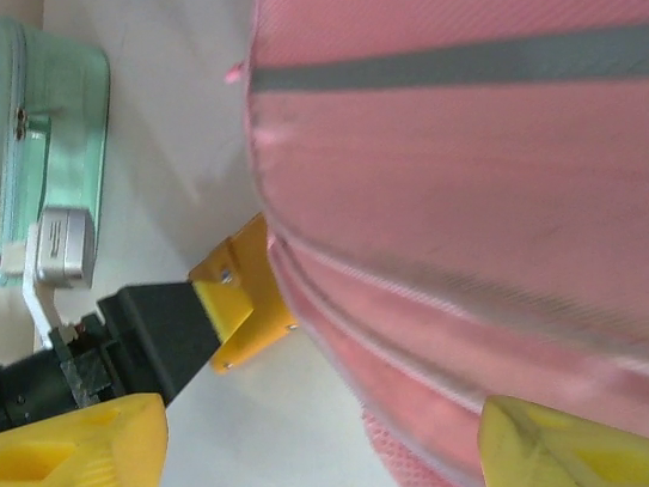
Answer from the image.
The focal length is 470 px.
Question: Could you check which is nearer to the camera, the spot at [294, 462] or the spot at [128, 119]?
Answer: The spot at [294, 462]

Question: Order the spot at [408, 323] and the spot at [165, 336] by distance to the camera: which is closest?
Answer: The spot at [408, 323]

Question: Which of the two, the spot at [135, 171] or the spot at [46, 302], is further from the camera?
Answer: The spot at [135, 171]

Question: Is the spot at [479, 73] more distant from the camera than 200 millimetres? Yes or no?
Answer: No

